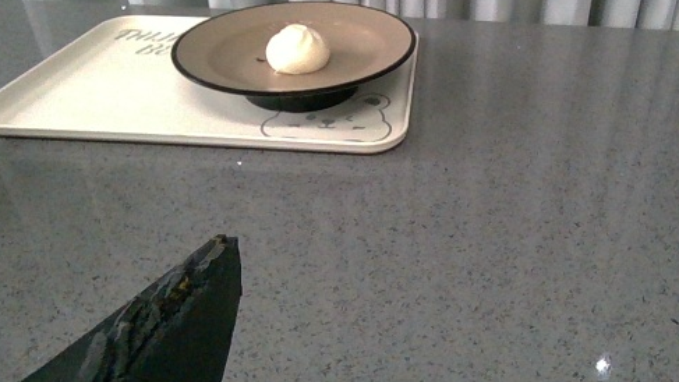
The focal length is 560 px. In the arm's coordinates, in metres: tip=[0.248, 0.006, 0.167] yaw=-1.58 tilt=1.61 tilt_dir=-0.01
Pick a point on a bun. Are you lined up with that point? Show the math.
Bun: pixel (297, 49)
Spot straight below the gripper: below the picture
Error right in the picture ≈ -0.113 m
Error up in the picture ≈ 0.398 m
Picture right, in the arm's axes = (cos(yaw), sin(yaw)) = (cos(-1.58), sin(-1.58)) = (-0.009, -1.000)
Picture up, in the arm's axes = (-sin(yaw), cos(yaw)) = (1.000, -0.009)
Move = error right × picture right + error up × picture up = -0.113 × (-0.009, -1.000) + 0.398 × (1.000, -0.009) = (0.399, 0.109) m
New position = tip + move = (0.248, 0.006) + (0.399, 0.109) = (0.647, 0.115) m
Distance to move = √(0.399² + 0.109²) = 0.414 m
Lined up (within 0.02 m)? 0.414 ≥ 0.02, so no
